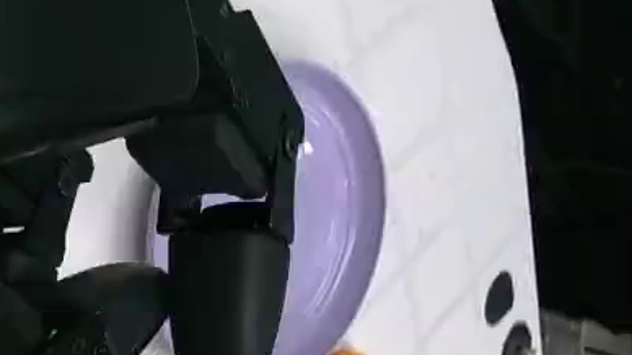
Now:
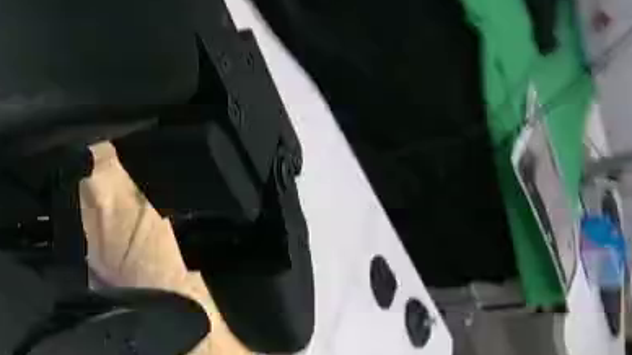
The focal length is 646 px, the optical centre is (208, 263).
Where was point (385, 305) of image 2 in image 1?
[492, 321]
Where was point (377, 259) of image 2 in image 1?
[502, 275]
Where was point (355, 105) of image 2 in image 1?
[546, 100]
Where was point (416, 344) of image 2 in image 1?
out of view
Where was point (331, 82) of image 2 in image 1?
[531, 68]
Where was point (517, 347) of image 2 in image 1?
out of view
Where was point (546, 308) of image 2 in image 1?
out of view
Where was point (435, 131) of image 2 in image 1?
[621, 158]
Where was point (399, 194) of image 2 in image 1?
[551, 207]
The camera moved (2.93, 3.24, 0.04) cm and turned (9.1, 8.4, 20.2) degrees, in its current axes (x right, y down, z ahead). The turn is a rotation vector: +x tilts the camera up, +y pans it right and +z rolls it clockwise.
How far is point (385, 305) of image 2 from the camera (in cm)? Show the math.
In image 1: (492, 321)
Lens distortion: small
Without the rotation = (492, 321) rotated by (-9.1, -8.4, -20.2) degrees = (410, 336)
Shift in y = 336 - 305 = 31 px
Pixels from centre = 336 - 263 = 73 px
Depth = (focal length * move down - pixels from centre * move ahead) / shift = (646 * 3.24 - 73 * 0.04) / 31 = (2093.04 - 2.92) / 31 = 2090.12 / 31 = 67.4 cm
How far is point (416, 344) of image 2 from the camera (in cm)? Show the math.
In image 1: out of view, so can't triangulate
Depth: about 72.5 cm
